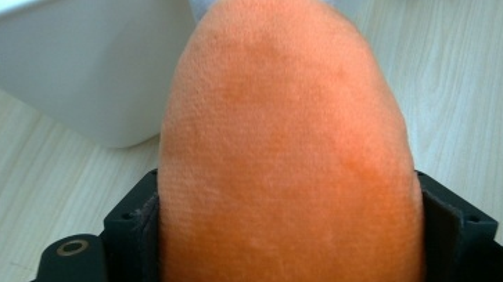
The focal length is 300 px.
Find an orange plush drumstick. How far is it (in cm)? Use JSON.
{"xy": [288, 179], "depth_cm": 6.5}
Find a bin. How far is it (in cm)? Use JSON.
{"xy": [67, 75], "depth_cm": 14.5}
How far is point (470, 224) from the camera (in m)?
0.066
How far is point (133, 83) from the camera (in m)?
0.171
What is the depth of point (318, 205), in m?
0.065
